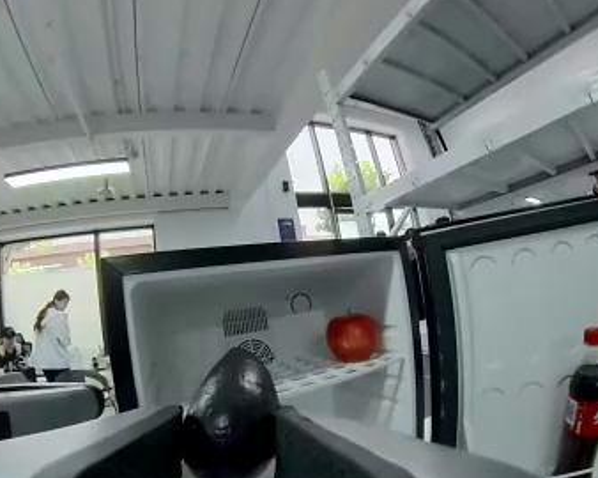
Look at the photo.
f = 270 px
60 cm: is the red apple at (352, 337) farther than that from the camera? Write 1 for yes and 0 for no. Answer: 0
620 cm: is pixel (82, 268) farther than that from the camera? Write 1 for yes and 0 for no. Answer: 0
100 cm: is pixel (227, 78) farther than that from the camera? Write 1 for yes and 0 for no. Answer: 1
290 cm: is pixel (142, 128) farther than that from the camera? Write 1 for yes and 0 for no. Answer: 0
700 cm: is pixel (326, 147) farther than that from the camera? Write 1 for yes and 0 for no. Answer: 0
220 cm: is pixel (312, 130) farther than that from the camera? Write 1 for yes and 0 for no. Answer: 1
